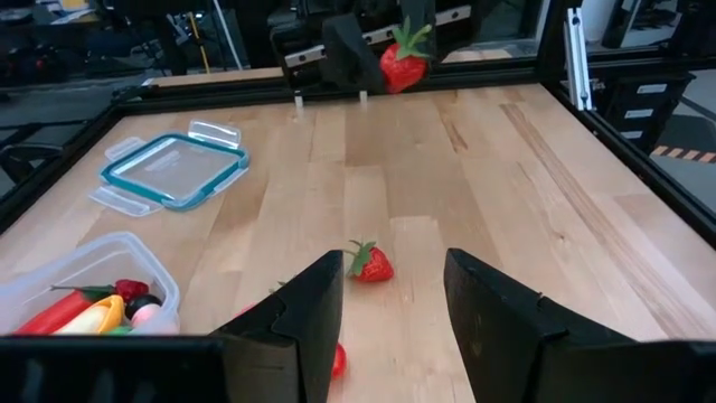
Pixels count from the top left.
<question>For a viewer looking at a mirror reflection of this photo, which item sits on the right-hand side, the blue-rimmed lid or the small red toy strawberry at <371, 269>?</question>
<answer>the blue-rimmed lid</answer>
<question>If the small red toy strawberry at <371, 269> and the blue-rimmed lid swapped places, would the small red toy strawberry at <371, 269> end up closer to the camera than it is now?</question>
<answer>no</answer>
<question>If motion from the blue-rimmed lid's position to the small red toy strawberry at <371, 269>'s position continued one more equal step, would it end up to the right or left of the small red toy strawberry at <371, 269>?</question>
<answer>right</answer>
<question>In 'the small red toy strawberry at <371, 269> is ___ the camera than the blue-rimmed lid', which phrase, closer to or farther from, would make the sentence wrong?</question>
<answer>farther from</answer>
